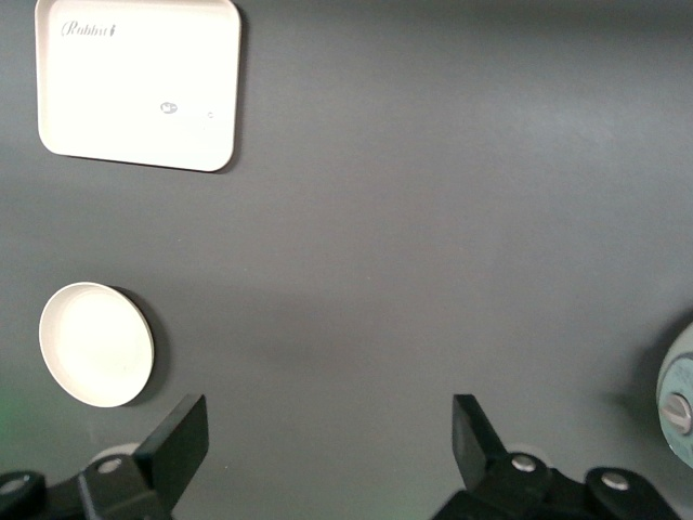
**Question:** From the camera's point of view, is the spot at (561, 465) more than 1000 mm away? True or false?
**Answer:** false

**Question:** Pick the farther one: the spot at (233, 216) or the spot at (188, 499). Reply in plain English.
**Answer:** Out of the spot at (233, 216) and the spot at (188, 499), the one further from the camera is the spot at (188, 499).

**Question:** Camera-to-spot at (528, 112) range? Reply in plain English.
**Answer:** In this image, the depth of the spot at (528, 112) is roughly 493 mm.

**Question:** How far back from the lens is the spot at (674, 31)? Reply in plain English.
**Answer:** Along the camera's viewing axis, the spot at (674, 31) is 454 mm out.

